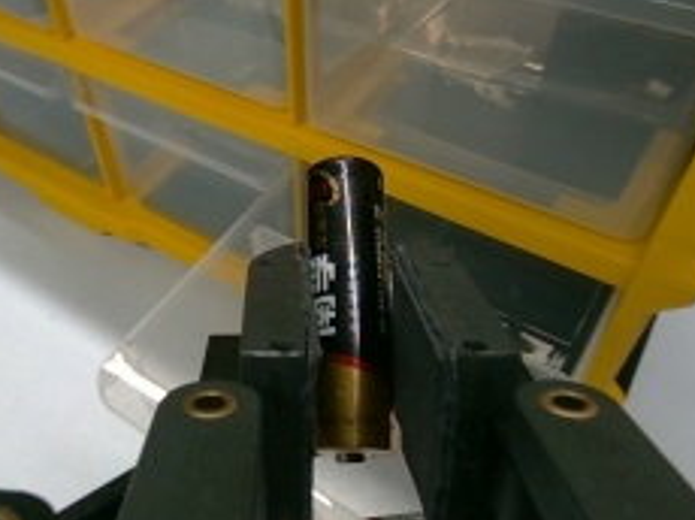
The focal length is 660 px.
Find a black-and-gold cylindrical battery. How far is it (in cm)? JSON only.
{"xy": [349, 297], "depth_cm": 8.8}
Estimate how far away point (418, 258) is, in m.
0.086
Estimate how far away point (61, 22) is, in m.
0.276
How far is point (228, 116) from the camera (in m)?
0.246
